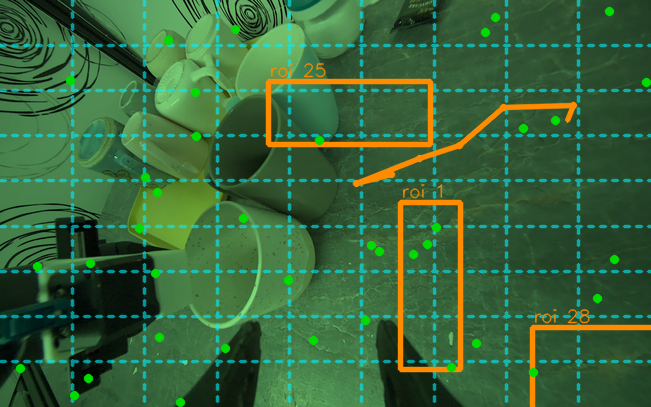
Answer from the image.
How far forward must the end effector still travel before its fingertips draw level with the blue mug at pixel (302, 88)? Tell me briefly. Approx. 16.4cm.
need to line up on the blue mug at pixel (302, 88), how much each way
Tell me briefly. Shift it 1.1cm left and 8.1cm up.
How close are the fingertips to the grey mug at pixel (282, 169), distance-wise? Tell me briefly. Around 11.6cm, I'd say.
